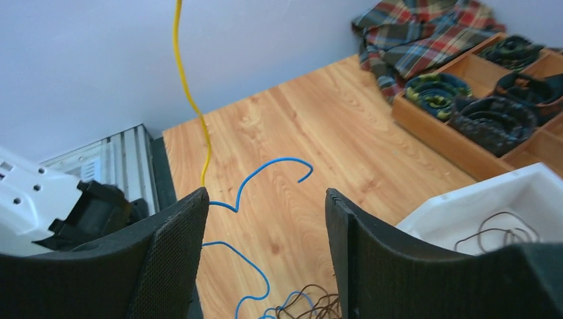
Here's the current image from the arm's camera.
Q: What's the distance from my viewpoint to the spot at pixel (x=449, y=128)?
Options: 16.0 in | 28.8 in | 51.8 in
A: 16.0 in
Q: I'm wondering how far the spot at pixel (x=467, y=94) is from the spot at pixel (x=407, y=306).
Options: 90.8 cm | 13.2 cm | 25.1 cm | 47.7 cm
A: 47.7 cm
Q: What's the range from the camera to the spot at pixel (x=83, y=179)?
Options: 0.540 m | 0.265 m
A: 0.540 m
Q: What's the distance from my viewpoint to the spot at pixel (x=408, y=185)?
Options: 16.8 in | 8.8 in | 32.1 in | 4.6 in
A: 16.8 in
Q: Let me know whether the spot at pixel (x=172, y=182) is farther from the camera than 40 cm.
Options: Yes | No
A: Yes
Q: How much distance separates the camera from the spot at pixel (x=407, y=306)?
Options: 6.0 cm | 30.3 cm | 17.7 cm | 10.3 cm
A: 6.0 cm
